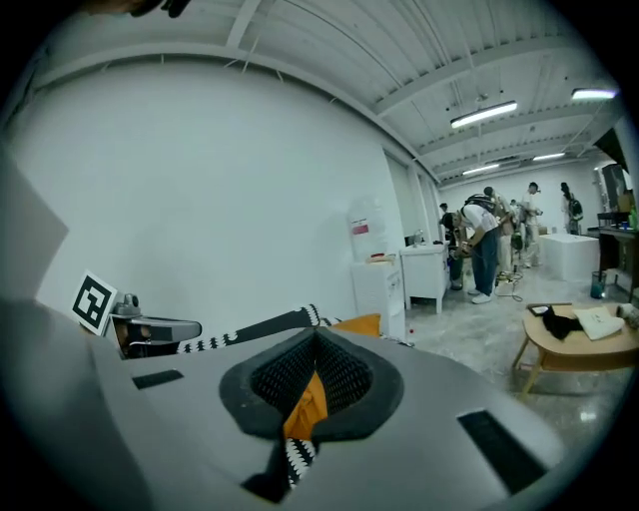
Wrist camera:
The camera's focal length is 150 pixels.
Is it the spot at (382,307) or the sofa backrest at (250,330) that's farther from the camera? The spot at (382,307), by depth.
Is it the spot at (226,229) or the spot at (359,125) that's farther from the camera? The spot at (359,125), by depth.
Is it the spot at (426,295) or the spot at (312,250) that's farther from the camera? The spot at (426,295), by depth.
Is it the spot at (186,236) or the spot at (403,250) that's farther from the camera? The spot at (403,250), by depth.
